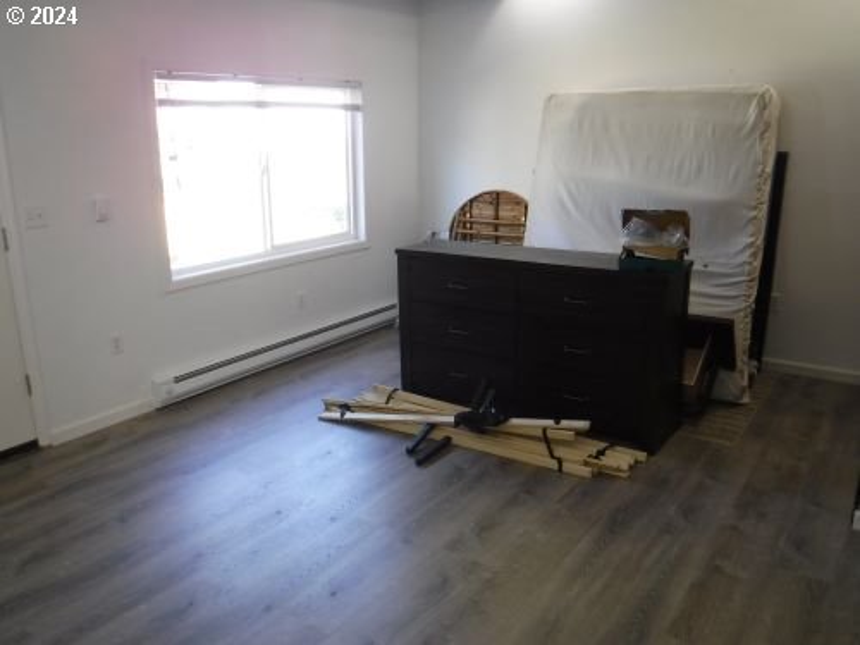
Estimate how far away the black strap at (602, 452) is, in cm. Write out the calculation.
Endpoints: (591, 458), (613, 444)
Physical size: about 12.0 cm
Size in the image = sqrt((613 - 591)^2 + (458 - 444)^2) = 26 px
Focal length: about 700 px
Distance from the camera = focal length * physical size / size in the image = 700 * 12.0 / 26 = 323.1 cm
